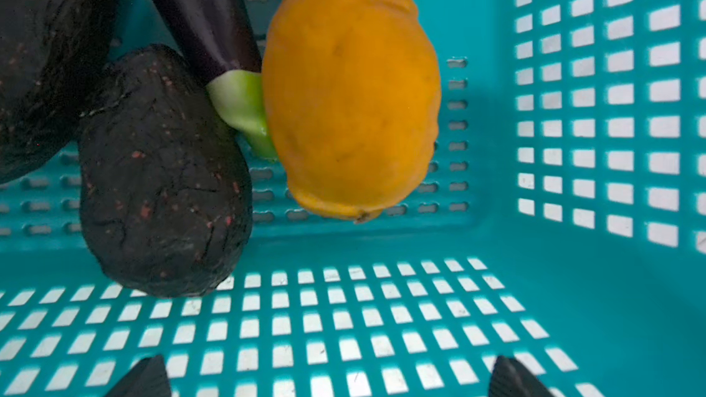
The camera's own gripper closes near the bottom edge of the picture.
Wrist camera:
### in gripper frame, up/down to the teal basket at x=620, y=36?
up 0.054 meters

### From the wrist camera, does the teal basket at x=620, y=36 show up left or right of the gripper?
right

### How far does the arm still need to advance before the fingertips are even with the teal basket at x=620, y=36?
0.083 meters

